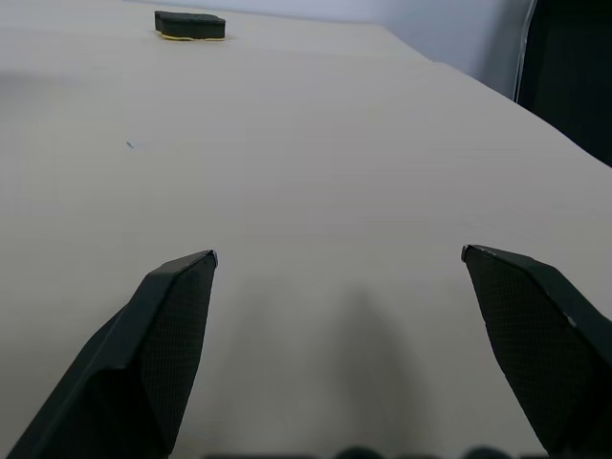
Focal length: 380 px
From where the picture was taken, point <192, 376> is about 3 inches away.
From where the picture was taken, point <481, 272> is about 4 inches away.
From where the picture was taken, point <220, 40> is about 18 inches away.
